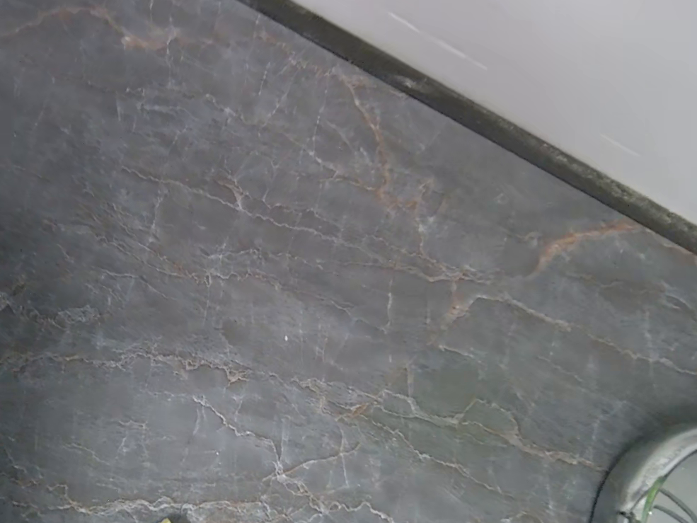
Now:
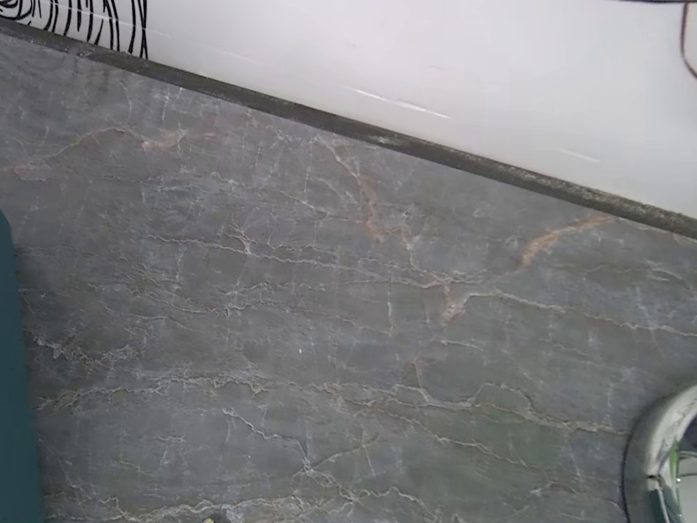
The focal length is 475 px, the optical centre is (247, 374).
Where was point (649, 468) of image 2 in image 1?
[623, 506]
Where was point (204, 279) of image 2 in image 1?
[184, 235]
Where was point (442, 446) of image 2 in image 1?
[422, 463]
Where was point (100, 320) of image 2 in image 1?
[56, 268]
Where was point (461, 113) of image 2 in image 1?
[505, 68]
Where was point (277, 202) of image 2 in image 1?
[280, 148]
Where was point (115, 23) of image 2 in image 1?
out of view
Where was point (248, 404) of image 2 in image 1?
[222, 393]
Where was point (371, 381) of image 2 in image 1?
[358, 382]
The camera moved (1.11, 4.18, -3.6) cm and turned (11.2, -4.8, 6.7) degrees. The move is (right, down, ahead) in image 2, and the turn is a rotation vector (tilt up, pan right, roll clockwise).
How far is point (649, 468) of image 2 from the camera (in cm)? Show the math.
In image 1: (623, 506)
Lens distortion: small, but non-square pixels can throw off triangulation
Estimated depth ≈ 24.9 cm
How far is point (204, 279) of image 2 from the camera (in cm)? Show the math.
In image 1: (184, 235)
Lens distortion: small, but non-square pixels can throw off triangulation
Estimated depth ≈ 31.3 cm
